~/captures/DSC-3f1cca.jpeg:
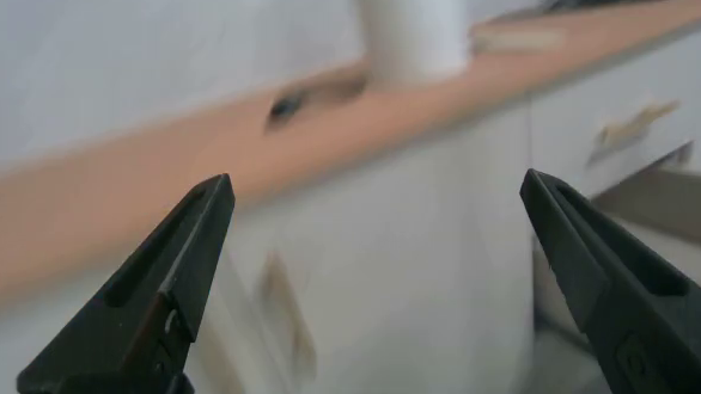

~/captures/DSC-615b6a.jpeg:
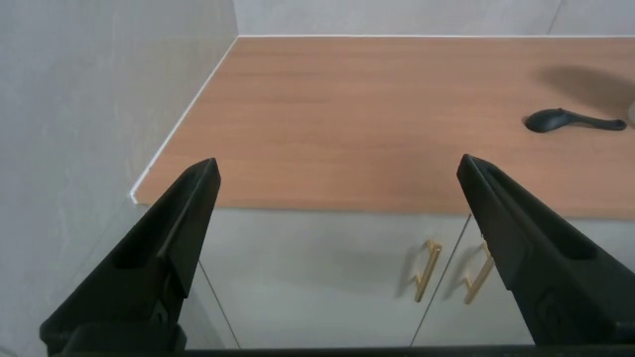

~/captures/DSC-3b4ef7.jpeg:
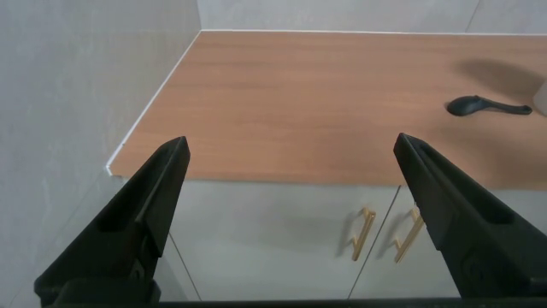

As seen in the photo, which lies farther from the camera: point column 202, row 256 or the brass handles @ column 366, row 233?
point column 202, row 256
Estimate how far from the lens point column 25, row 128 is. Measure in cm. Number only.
27.0
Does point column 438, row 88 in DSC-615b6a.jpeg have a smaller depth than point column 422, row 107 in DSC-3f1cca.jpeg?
No
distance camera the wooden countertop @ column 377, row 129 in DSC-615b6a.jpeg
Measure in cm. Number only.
50.5
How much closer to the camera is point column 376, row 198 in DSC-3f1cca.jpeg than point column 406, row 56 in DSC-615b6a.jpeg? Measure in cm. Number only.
30.3
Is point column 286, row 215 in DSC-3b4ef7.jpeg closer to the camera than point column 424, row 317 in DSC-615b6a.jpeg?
Yes
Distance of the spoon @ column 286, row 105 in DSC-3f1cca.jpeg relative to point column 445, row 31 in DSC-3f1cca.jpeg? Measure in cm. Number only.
22.5
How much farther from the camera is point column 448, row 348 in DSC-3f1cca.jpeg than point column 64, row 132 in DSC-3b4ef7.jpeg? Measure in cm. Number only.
26.5
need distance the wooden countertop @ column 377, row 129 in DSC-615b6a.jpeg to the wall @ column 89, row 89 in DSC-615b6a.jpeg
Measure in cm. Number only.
37.0
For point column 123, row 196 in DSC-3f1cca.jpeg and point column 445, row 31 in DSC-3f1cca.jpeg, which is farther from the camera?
point column 445, row 31 in DSC-3f1cca.jpeg
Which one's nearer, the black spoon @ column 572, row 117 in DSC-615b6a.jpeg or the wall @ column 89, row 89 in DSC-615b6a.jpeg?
wall
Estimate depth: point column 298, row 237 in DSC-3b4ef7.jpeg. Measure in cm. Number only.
52.6
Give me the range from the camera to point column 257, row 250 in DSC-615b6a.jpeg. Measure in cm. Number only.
47.3
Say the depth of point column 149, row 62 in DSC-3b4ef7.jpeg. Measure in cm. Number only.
51.4
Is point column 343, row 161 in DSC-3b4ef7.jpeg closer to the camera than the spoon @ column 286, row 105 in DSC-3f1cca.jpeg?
Yes
